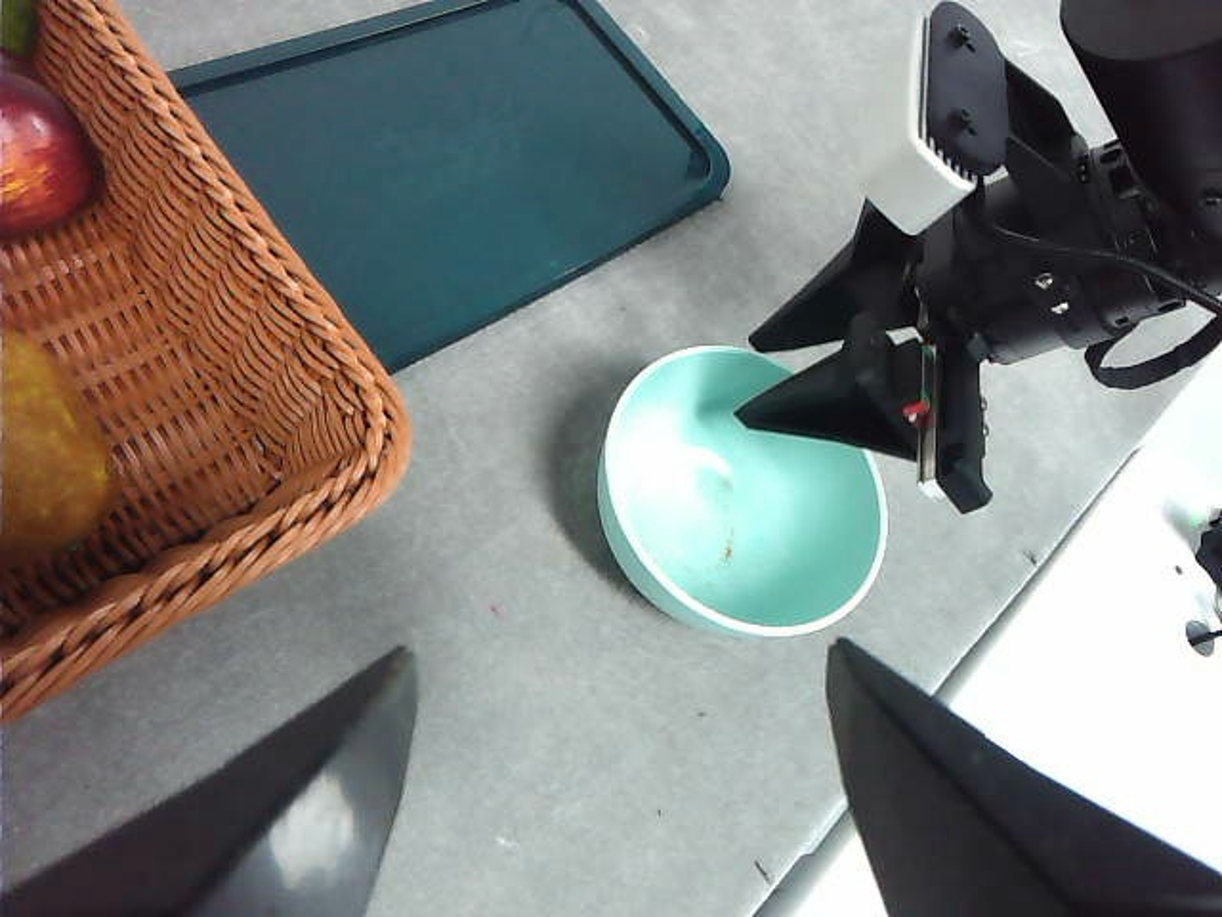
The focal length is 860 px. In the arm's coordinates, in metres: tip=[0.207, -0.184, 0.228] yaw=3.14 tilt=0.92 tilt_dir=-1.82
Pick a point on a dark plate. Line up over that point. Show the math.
Dark plate: pixel (440, 172)
Where the gripper would land: (442, 842)
Offset right in the picture ~ -0.031 m
Offset up in the picture ~ 0.285 m
Picture right, in the arm's axes = (cos(yaw), sin(yaw)) = (cos(3.14), sin(3.14)) = (-1.000, 0.002)
Picture up, in the arm's axes = (-sin(yaw), cos(yaw)) = (-0.002, -1.000)
Move = offset right * picture right + offset up * picture up = -0.031 * (-1.000, 0.002) + 0.285 * (-0.002, -1.000) = (0.030, -0.285) m
Target = tip + move = (0.207, -0.184) + (0.030, -0.285) = (0.237, -0.469) m
Length of the move = sqrt(0.030**2 + (-0.285)**2) = 0.287 m
Lined up before the move (within 0.02 m)? 0.287 >= 0.02, so no
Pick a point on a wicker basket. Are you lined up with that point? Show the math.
Wicker basket: pixel (210, 344)
Where the gripper would land: (442, 842)
Offset right in the picture ~ -0.103 m
Offset up in the picture ~ 0.160 m
Picture right, in the arm's axes = (cos(yaw), sin(yaw)) = (cos(3.14), sin(3.14)) = (-1.000, 0.002)
Picture up, in the arm's axes = (-sin(yaw), cos(yaw)) = (-0.002, -1.000)
Move = offset right * picture right + offset up * picture up = -0.103 * (-1.000, 0.002) + 0.160 * (-0.002, -1.000) = (0.103, -0.160) m
Target = tip + move = (0.207, -0.184) + (0.103, -0.160) = (0.310, -0.344) m
Length of the move = sqrt(0.103**2 + (-0.160)**2) = 0.190 m
Lined up (within 0.02 m)? 0.190 >= 0.02, so no
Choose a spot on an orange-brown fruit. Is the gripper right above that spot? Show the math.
Orange-brown fruit: pixel (41, 447)
Where the gripper would land: (442, 842)
Offset right in the picture ~ -0.131 m
Offset up in the picture ~ 0.093 m
Picture right, in the arm's axes = (cos(yaw), sin(yaw)) = (cos(3.14), sin(3.14)) = (-1.000, 0.002)
Picture up, in the arm's axes = (-sin(yaw), cos(yaw)) = (-0.002, -1.000)
Move = offset right * picture right + offset up * picture up = -0.131 * (-1.000, 0.002) + 0.093 * (-0.002, -1.000) = (0.131, -0.093) m
Target = tip + move = (0.207, -0.184) + (0.131, -0.093) = (0.338, -0.277) m
Length of the move = sqrt(0.131**2 + (-0.093)**2) = 0.161 m
Lined up (within 0.02 m)? 0.161 >= 0.02, so no
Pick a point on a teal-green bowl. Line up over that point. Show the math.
Teal-green bowl: pixel (747, 514)
Where the gripper would land: (442, 842)
Offset right in the picture ~ 0.124 m
Offset up in the picture ~ 0.139 m
Picture right, in the arm's axes = (cos(yaw), sin(yaw)) = (cos(3.14), sin(3.14)) = (-1.000, 0.002)
Picture up, in the arm's axes = (-sin(yaw), cos(yaw)) = (-0.002, -1.000)
Move = offset right * picture right + offset up * picture up = 0.124 * (-1.000, 0.002) + 0.139 * (-0.002, -1.000) = (-0.124, -0.139) m
Target = tip + move = (0.207, -0.184) + (-0.124, -0.139) = (0.083, -0.323) m
Length of the move = sqrt((-0.124)**2 + (-0.139)**2) = 0.186 m
Lined up before the move (within 0.02 m)? 0.186 >= 0.02, so no
